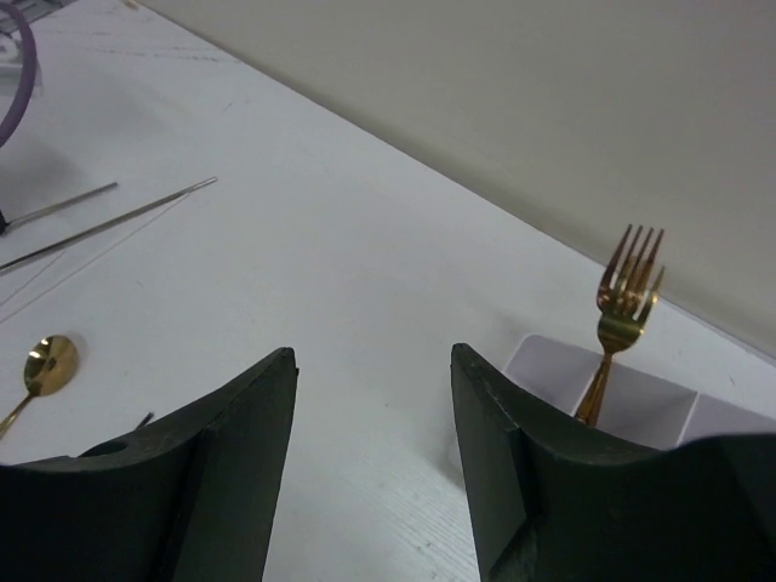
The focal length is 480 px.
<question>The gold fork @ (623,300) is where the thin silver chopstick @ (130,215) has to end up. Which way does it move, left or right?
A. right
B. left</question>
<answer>A.</answer>
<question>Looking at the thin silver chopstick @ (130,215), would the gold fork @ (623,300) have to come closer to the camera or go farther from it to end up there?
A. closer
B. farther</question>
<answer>B.</answer>
